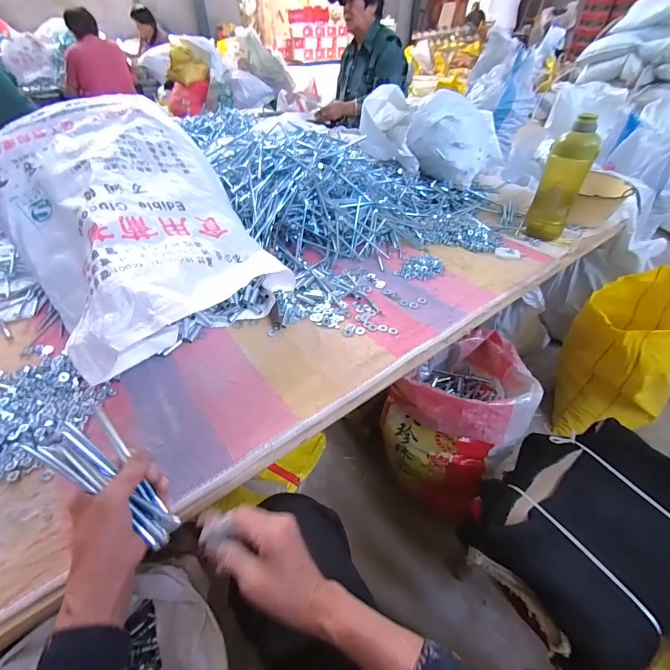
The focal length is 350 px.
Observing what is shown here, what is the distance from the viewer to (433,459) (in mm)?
776

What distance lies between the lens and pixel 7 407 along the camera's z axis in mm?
530

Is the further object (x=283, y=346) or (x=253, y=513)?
(x=283, y=346)

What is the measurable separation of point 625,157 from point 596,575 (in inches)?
59.98

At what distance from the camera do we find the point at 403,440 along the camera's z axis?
2.587 feet

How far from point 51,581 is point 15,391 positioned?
31.8 cm

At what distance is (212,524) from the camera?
35.1 cm

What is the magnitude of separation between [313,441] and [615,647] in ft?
2.176

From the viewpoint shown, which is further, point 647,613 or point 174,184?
point 174,184

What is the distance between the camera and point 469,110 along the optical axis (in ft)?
3.453

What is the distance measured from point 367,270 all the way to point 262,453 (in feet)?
1.591

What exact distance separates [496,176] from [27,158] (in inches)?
55.89

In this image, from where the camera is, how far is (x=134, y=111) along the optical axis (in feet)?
2.723

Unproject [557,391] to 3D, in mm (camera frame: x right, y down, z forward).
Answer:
(702, 178, 1106)

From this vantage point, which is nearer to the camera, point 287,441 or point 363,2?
point 287,441

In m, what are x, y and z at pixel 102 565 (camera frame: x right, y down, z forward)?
(-0.218, 0.217, 0.330)

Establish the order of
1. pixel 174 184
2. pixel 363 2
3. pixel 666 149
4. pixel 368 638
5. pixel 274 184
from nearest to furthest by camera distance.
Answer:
pixel 368 638 < pixel 174 184 < pixel 274 184 < pixel 666 149 < pixel 363 2

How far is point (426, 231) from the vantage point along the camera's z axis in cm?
91.8

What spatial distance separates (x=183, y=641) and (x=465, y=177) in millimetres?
1200

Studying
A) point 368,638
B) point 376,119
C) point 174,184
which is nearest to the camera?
point 368,638

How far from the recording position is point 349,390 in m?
0.566

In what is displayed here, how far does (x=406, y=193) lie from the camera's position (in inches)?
39.36

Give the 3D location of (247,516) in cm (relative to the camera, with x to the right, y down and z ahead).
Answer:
(-8.5, 17.8, 34.4)
